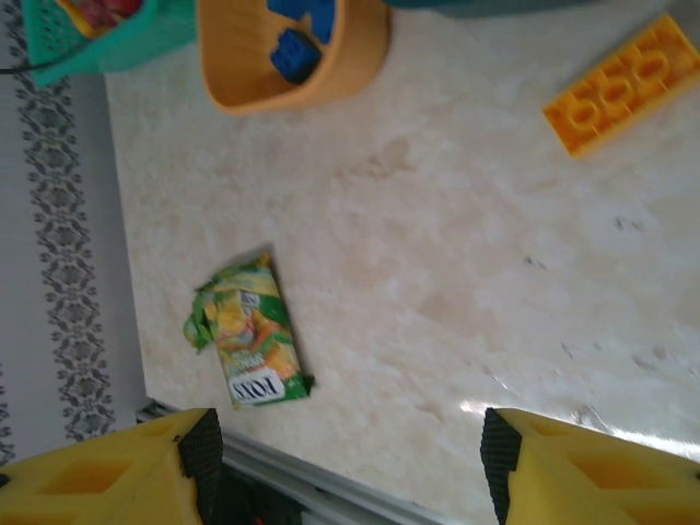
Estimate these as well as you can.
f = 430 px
Q1. If the only one of the snack packet at pixel 238,312 and the small orange-yellow plastic lego brick at pixel 654,66 left unmoved is the one nearest the lens, is the small orange-yellow plastic lego brick at pixel 654,66 left unmoved? Format: JSON
A1. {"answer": "yes"}

Q2. Which way would a fan aimed from the small orange-yellow plastic lego brick at pixel 654,66 at the snack packet at pixel 238,312 push the air, left or right as seen by the camera? Format: JSON
A2. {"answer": "left"}

Q3. If the camera had to dodge the small orange-yellow plastic lego brick at pixel 654,66, which way should it dodge, left or right? Format: JSON
A3. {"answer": "left"}

Q4. Rejecting the object shown higher in the frame, which of the small orange-yellow plastic lego brick at pixel 654,66 or the snack packet at pixel 238,312 would be chosen? Format: JSON
A4. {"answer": "the snack packet"}

